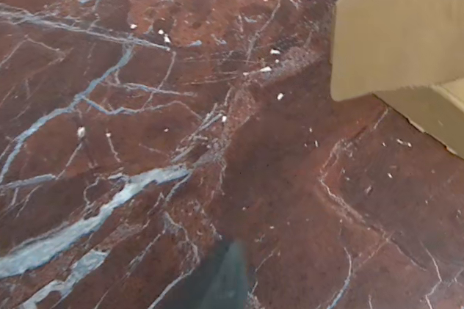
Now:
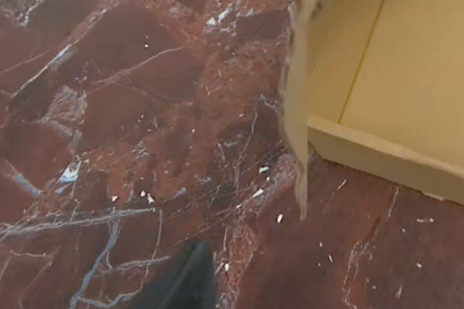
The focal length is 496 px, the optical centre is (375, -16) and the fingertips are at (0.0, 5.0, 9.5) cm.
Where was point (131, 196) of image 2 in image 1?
[149, 30]
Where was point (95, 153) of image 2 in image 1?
out of view
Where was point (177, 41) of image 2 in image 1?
out of view
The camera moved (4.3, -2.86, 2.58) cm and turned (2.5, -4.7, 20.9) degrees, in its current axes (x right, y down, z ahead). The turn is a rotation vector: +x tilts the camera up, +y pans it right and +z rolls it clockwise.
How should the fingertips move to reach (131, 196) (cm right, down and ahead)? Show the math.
Same point in image 1: (149, 30)
Lens distortion: small
Without the rotation = (149, 30) rotated by (-2.5, 4.7, -20.9) degrees = (228, 119)
Disparity in x = 228 - 131 = 97 px
Pixels from centre = 228 - 375 = -147 px
Depth = (focal length * move right - pixels from centre * move ahead) / disparity = (496 * 4.3 - (-147) * 2.58) / 97 = (2132.8 - (-379.26)) / 97 = 2512.06 / 97 = 25.9 cm
Right of the camera: about -12.8 cm
Down from the camera: about 10.4 cm
From the fingertips = (right, down, depth) - fingertips = (-12.8, 10.4, 25.9) - (0.0, 5.0, 9.5) = (-12.8, 5.4, 16.4) cm
Between the fingers? no
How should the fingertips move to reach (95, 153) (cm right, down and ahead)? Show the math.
Same point in image 1: out of view, so can't triangulate
Estimated depth: about 27.7 cm
Right of the camera: about -15.7 cm
Down from the camera: about 8.9 cm
From the fingertips = (right, down, depth) - fingertips = (-15.7, 8.9, 27.7) - (0.0, 5.0, 9.5) = (-15.7, 3.9, 18.2) cm
Between the fingers? no
